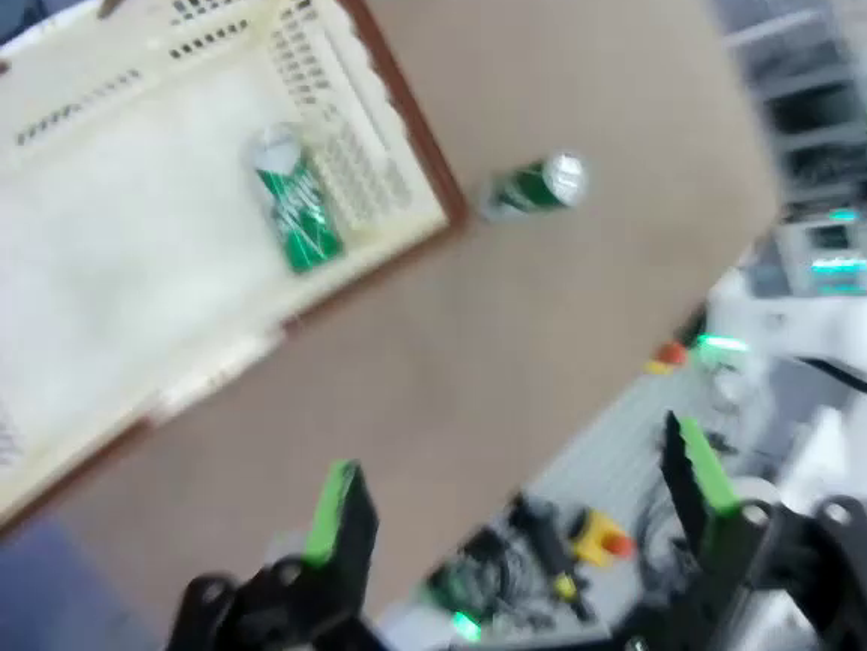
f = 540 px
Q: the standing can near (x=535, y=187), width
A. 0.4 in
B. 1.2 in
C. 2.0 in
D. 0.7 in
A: C.
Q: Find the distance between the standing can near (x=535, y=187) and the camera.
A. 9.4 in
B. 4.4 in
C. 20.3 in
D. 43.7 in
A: C.
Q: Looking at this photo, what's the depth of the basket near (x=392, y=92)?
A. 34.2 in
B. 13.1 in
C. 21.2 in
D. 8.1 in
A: B.
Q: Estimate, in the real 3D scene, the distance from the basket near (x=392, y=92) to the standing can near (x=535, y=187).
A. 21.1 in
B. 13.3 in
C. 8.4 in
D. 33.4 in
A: C.
